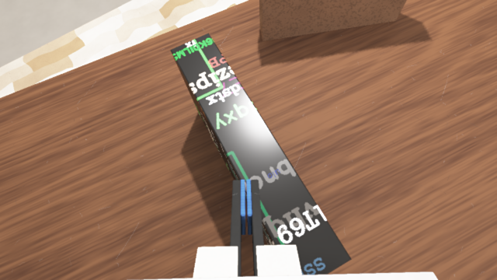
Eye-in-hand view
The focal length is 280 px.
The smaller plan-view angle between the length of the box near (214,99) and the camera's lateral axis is 62 deg.
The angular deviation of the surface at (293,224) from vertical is 90 deg.
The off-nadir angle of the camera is 23 deg.
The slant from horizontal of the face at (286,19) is 90 deg.
